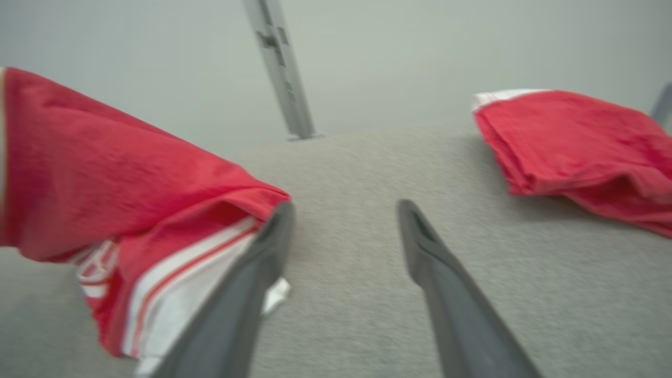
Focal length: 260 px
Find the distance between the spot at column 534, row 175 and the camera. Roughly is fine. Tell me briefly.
Close to 18 centimeters.
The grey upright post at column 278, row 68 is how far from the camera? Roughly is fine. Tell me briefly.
It's roughly 63 centimeters from the lens.
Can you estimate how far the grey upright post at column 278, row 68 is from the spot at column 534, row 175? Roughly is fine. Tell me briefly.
I get 61 centimeters.
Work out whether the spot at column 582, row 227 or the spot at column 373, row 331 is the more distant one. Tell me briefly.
The spot at column 582, row 227 sits farther back.
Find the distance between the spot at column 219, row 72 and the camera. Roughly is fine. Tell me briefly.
Somewhere near 65 centimeters.
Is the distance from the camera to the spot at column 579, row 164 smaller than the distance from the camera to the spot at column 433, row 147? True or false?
true
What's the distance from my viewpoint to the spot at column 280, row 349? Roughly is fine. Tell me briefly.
17 centimeters from the camera.
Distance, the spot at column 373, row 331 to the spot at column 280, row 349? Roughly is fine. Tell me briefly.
It comes to 6 centimeters.
